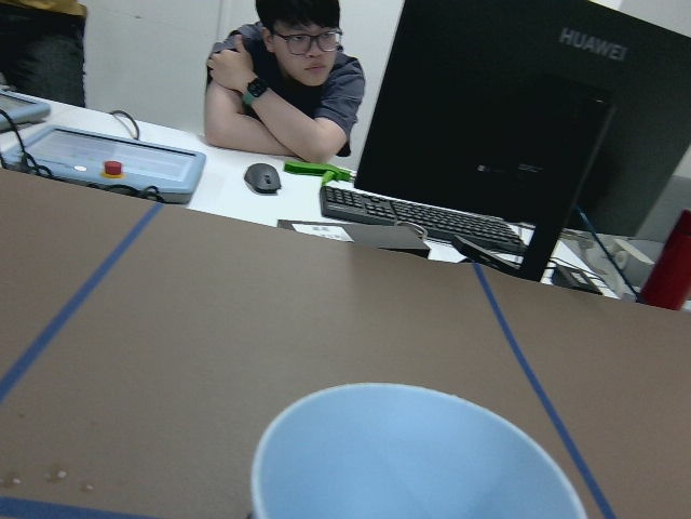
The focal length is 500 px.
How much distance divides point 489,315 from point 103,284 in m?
0.394

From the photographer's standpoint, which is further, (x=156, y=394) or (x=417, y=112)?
(x=417, y=112)

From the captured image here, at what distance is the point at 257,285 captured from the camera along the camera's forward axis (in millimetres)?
485

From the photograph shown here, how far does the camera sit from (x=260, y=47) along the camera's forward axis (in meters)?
1.074

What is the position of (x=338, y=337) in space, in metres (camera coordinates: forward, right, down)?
(0.442, -0.006, 0.071)

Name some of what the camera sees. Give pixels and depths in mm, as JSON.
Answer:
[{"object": "seated person", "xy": [286, 88], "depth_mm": 1099}, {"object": "black monitor", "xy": [507, 108], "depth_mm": 714}, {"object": "mouse", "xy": [261, 178], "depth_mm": 985}]

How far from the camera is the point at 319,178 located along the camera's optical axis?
113.2cm

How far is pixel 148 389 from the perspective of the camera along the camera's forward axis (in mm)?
329

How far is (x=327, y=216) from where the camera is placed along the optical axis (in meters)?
0.922

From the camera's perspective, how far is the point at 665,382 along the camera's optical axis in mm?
529

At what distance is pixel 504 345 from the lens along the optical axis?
0.509 meters

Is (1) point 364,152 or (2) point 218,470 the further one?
(1) point 364,152

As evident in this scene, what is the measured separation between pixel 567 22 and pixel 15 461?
29.67 inches

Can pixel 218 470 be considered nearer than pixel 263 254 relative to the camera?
Yes

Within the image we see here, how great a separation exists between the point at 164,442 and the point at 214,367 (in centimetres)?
7.7

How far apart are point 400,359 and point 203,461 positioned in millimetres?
198

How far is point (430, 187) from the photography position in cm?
75.7

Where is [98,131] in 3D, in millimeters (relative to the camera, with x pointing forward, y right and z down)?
(1081, -536, -274)
